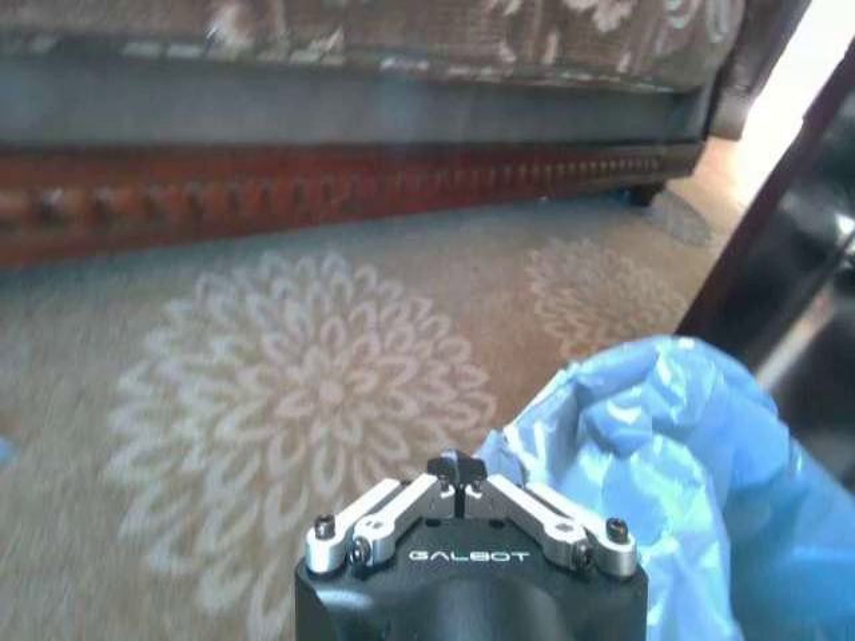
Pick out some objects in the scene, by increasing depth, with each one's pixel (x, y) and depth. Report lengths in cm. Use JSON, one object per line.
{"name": "dark wooden furniture", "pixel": [55, 203], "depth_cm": 39.6}
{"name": "brown upholstered sofa", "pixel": [126, 123], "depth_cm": 41.2}

